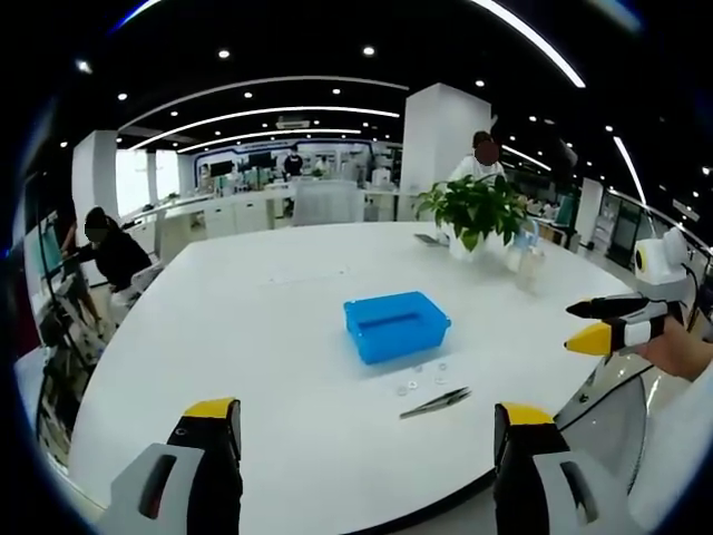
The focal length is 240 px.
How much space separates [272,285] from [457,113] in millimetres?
3305

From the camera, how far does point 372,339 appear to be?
0.428 meters

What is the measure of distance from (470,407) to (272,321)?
16.01 inches

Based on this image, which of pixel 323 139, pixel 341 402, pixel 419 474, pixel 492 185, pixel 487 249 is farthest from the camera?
pixel 323 139

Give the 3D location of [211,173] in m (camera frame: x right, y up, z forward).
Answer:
(-3.536, 2.568, 3.886)

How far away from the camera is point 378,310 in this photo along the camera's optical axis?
0.468m

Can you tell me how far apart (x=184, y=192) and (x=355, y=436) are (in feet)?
21.636

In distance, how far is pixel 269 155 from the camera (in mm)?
4456

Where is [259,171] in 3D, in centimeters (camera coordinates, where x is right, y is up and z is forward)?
(-256.2, 271.7, 450.8)

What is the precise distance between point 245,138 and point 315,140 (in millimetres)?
1829

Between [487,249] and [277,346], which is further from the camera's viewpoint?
[487,249]

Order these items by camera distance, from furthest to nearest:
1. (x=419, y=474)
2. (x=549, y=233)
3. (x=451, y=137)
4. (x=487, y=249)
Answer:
(x=451, y=137), (x=549, y=233), (x=487, y=249), (x=419, y=474)

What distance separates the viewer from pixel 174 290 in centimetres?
53.6

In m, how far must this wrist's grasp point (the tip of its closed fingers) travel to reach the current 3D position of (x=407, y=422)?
0.214

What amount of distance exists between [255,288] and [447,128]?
3159mm

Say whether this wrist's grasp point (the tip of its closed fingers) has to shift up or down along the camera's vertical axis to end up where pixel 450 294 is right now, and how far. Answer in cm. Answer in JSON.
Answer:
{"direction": "up", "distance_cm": 4.2}

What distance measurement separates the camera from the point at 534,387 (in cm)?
31.9

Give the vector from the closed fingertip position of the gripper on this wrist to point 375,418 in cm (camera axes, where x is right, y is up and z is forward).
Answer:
(0.5, -12.0, 17.2)

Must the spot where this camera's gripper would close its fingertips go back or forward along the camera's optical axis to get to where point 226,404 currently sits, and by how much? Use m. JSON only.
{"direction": "back", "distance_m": 0.031}

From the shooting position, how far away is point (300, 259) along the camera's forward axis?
2.467ft

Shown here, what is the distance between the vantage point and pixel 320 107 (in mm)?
3527

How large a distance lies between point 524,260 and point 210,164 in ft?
18.993

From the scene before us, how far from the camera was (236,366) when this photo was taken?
344 mm

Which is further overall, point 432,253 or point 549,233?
point 549,233

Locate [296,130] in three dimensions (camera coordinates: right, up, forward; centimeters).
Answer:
(-176.7, 382.1, 456.4)

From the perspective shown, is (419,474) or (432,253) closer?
(419,474)

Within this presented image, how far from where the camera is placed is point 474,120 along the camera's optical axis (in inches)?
96.55
